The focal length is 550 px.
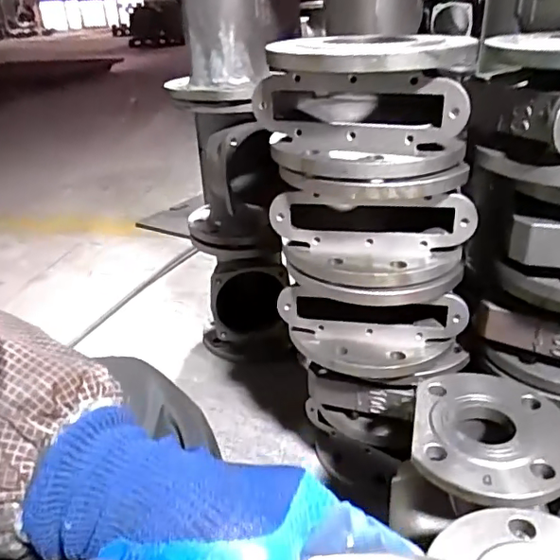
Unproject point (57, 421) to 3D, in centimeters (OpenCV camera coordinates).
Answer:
(-9.0, 5.7, 22.2)

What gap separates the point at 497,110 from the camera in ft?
1.735

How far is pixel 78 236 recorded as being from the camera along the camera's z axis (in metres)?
1.674

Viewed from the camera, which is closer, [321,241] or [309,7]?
[321,241]

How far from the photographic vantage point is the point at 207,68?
834 millimetres

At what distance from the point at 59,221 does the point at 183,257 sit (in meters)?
0.610

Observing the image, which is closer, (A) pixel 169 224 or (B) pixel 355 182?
(B) pixel 355 182

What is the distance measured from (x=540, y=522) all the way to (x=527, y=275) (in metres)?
0.238

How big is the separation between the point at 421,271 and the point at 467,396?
13.6 centimetres

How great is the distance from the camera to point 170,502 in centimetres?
20.2

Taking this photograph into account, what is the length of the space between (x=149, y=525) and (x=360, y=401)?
20.98 inches

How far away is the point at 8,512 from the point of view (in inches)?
8.66

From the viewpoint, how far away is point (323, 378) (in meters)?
0.714

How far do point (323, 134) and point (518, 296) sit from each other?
0.268 meters

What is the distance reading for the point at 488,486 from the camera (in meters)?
0.450

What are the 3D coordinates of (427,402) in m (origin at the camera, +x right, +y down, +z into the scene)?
(0.148, 0.123, 0.549)

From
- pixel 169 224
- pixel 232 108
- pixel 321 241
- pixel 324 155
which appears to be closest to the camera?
pixel 324 155

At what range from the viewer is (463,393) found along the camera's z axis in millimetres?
548

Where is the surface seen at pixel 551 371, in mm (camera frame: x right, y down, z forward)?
(297, 100, 596)

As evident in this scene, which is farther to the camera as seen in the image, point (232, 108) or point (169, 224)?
point (169, 224)

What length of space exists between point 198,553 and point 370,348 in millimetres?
488

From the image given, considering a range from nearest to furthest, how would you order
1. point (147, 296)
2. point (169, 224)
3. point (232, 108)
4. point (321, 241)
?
1. point (321, 241)
2. point (232, 108)
3. point (147, 296)
4. point (169, 224)

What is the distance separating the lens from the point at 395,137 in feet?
1.781
